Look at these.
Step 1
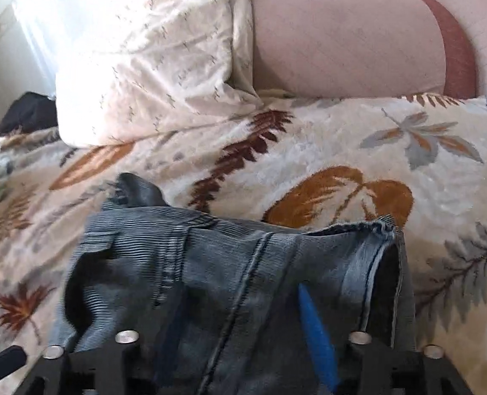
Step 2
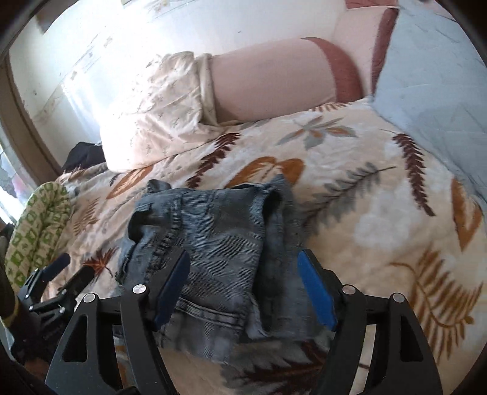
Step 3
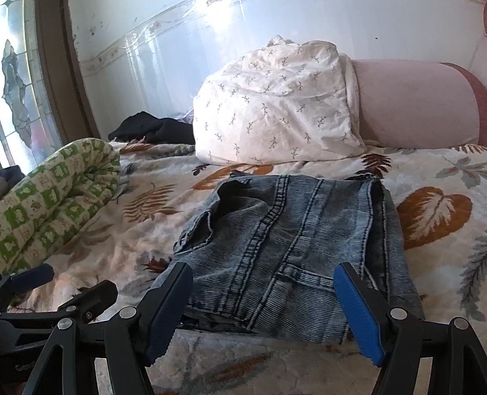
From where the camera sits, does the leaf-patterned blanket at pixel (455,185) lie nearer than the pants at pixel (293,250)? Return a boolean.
false
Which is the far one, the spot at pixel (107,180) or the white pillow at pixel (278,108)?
the spot at pixel (107,180)
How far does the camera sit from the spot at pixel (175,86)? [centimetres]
about 92.1 cm
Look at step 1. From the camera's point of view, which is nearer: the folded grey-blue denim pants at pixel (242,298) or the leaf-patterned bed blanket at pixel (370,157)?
the folded grey-blue denim pants
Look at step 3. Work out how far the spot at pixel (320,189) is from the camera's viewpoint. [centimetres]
about 23.8 cm
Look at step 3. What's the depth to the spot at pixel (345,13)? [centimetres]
about 55.7 cm
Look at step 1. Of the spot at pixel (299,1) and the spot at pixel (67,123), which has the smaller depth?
the spot at pixel (299,1)
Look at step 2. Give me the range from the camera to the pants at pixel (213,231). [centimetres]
about 18.9 cm
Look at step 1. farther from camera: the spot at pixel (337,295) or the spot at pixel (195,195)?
the spot at pixel (195,195)
